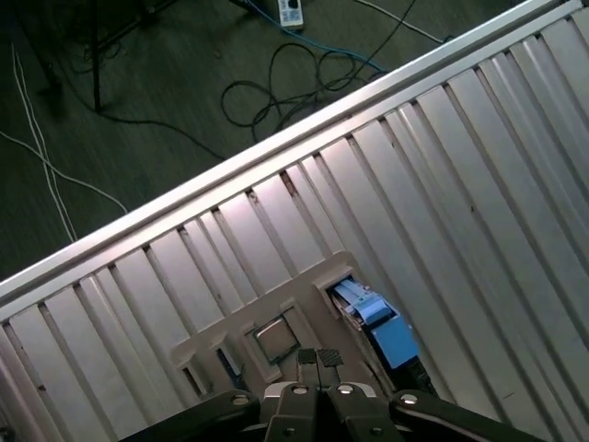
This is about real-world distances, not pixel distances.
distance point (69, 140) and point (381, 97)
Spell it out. One hundred seventeen centimetres
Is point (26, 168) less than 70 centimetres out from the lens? No
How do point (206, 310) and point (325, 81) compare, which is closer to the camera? Point (206, 310)
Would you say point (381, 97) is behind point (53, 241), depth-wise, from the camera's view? No
